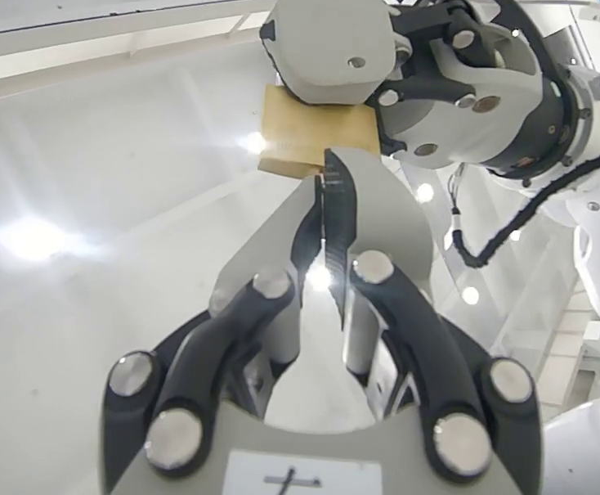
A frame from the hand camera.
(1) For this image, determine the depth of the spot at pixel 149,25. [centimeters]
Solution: 237.1 centimeters
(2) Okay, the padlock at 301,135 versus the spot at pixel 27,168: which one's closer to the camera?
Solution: the padlock at 301,135
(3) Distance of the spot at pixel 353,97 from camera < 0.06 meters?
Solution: no
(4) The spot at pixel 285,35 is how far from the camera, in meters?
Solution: 0.131 meters
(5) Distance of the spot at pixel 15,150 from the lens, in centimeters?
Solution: 208.0 centimeters
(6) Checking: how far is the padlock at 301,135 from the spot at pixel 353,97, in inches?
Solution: 0.9 inches
